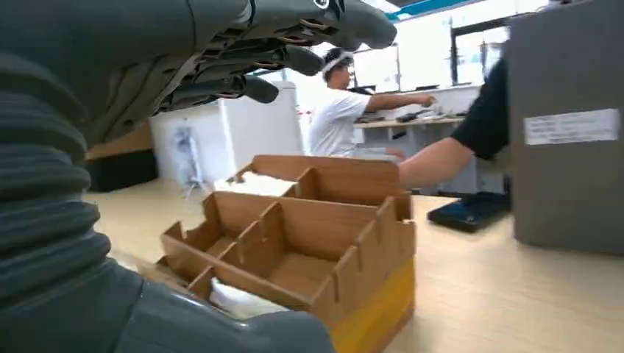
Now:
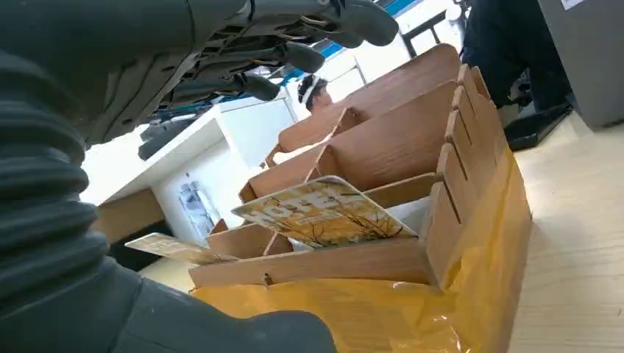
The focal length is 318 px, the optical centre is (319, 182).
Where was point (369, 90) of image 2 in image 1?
[330, 164]
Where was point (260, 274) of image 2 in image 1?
hidden
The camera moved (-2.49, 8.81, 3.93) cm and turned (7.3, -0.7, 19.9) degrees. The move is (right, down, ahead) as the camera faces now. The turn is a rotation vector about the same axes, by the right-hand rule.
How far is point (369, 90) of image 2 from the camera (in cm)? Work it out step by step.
In image 1: (330, 164)
Lens distortion: small
Without the rotation = (330, 164) rotated by (-7.3, 0.7, -19.9) degrees = (334, 200)
Parallax in y = 200 - 90 = 110 px
Pixels from centre = 200 - 182 = 18 px
Depth = (focal length * move down - pixels from centre * move ahead) / parallax = (318 * 8.81 - 18 * 3.93) / 110 = (2801.58 - 70.74) / 110 = 2730.84 / 110 = 24.8 cm
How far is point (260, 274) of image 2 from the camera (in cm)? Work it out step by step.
In image 1: hidden, so can't triangulate
Depth by eye: about 17.3 cm
